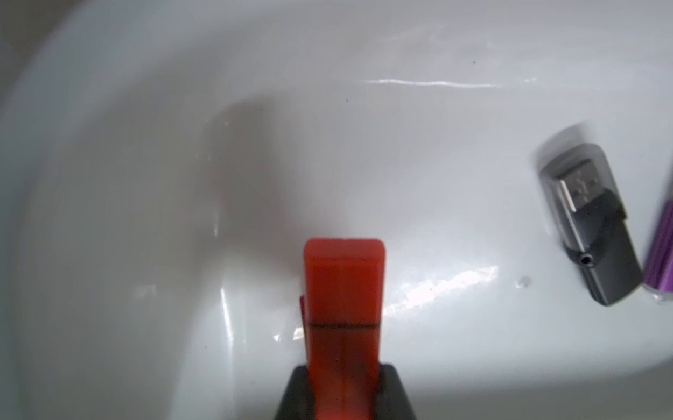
Is the surface at [262, 274] out past 11 inches from the camera?
no
What's the distance between the surface at [603, 115] and the surface at [495, 275]?
2.3 inches
Which is farther out, the surface at [659, 134] or the surface at [543, 369]?
the surface at [543, 369]
